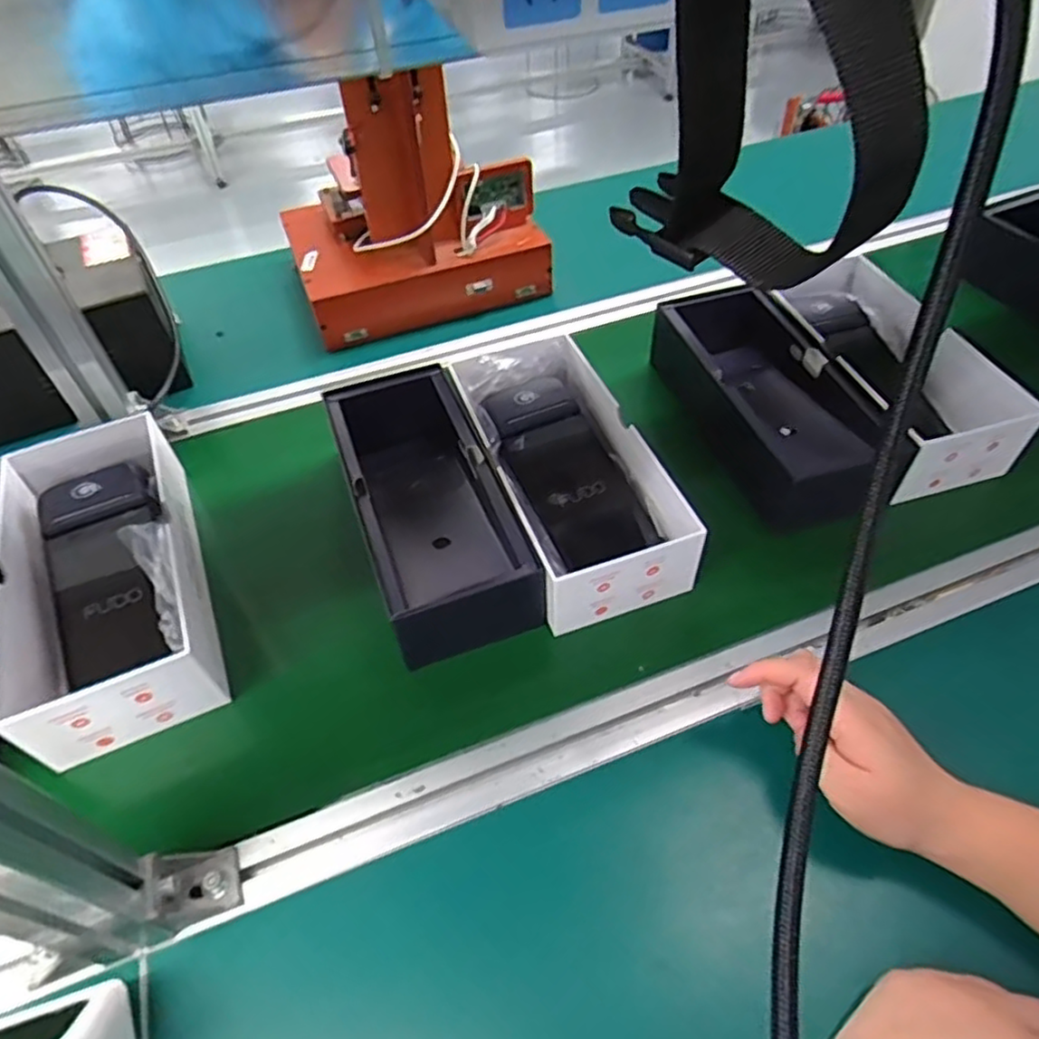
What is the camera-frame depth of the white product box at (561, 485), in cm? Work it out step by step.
Opposite edges: (535, 341), (639, 609)
True size across the line of sight ≈ 24.1 cm
Size in pixels = √((639 − 535)² + (609 − 341)²) = 287 px
Focal length ≈ 690 px
Distance from the camera = focal length × true size / size in pixels = 690 × 24.1 / 287 = 57.9 cm
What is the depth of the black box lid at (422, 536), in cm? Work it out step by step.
Opposite edges: (397, 374), (482, 647)
True size across the line of sight ≈ 23.4 cm
Size in pixels = √((482 − 397)² + (647 − 374)²) = 286 px
Distance from the camera = focal length × true size / size in pixels = 690 × 23.4 / 286 = 56.5 cm
